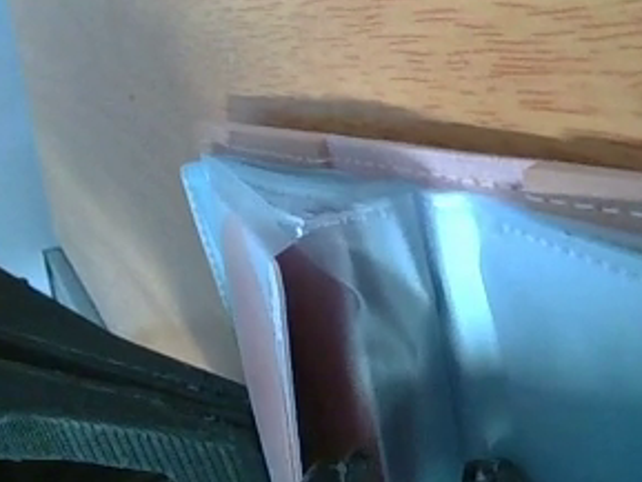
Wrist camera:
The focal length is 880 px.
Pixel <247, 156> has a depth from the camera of 6.3 in.
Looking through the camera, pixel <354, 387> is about 3.9 in away.
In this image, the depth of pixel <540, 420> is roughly 3.3 in.
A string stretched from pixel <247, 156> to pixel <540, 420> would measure 3.5 in.
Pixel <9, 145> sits 26.1 in from the camera.
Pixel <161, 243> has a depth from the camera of 10.2 in.
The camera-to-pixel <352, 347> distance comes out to 3.8 in.
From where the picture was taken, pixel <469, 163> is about 3.4 in away.
